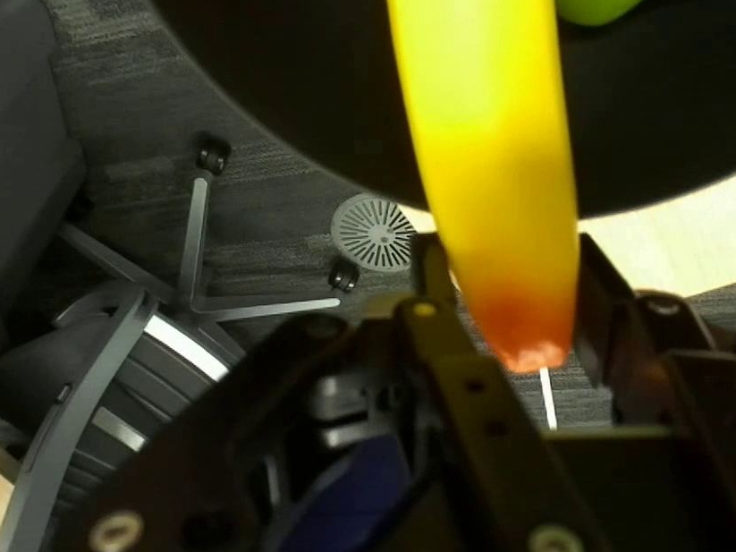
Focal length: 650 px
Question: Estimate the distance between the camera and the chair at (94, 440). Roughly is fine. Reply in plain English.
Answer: The chair at (94, 440) has a depth from the camera of 966 millimetres.

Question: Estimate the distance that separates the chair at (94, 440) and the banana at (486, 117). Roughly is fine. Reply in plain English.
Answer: The banana at (486, 117) lies at a distance from the chair at (94, 440) of about 967 millimetres.

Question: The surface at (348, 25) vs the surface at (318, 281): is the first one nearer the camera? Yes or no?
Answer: yes

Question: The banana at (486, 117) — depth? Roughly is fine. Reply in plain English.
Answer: The estimated depth of the banana at (486, 117) from the camera is 136 millimetres.

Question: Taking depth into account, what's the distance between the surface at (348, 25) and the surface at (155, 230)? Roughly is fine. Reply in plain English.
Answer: Measured point to point, the surface at (348, 25) and the surface at (155, 230) are 1388 millimetres apart.

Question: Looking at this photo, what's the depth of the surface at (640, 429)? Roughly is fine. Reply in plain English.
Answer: The surface at (640, 429) appears at a camera distance of 99 millimetres.

